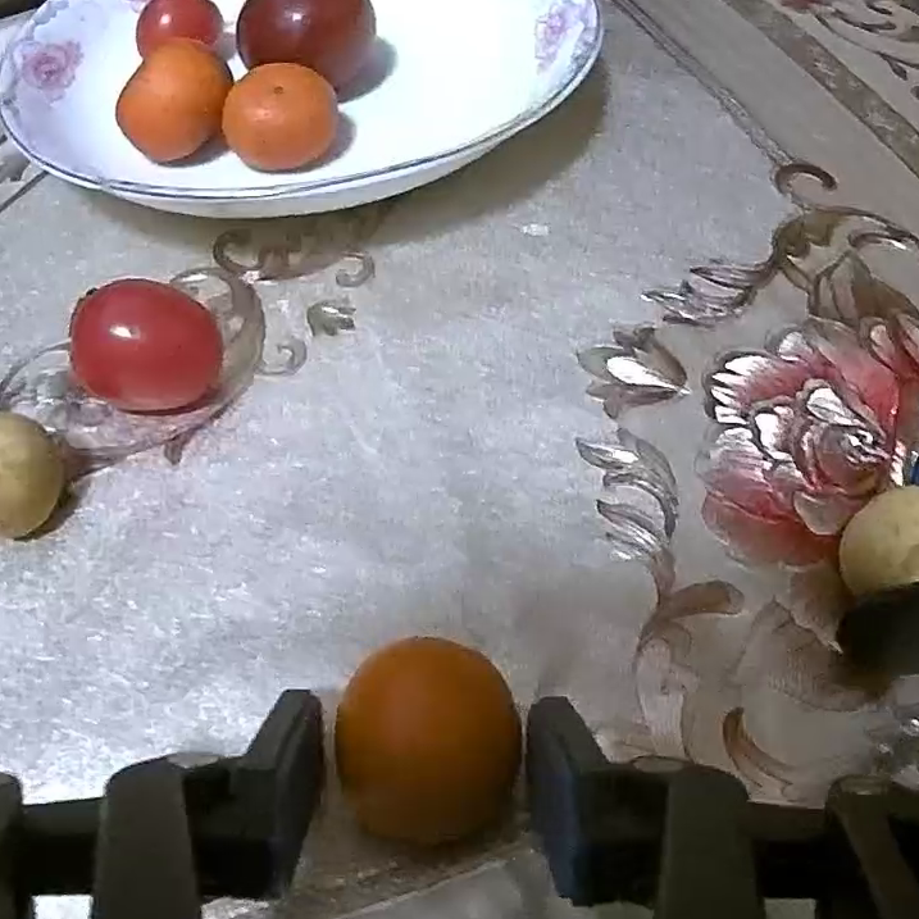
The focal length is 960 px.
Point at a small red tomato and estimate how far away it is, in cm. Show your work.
Position in the image: (144, 342)
Endpoints: (146, 280), (146, 412)
Size in pixels = 412 - 280 = 132 px
Actual size ≈ 2.9 cm
Distance from the camera = focal length × actual size / size in pixels = 960 × 2.9 / 132 = 21.1 cm
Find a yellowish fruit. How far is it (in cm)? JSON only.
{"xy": [913, 533], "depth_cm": 16.5}
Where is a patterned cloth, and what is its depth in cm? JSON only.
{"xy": [571, 406], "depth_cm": 21.4}
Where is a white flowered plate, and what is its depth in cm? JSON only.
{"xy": [485, 30], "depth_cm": 28.8}
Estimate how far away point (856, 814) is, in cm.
8.2
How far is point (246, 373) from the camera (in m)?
0.222
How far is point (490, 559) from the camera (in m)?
0.192
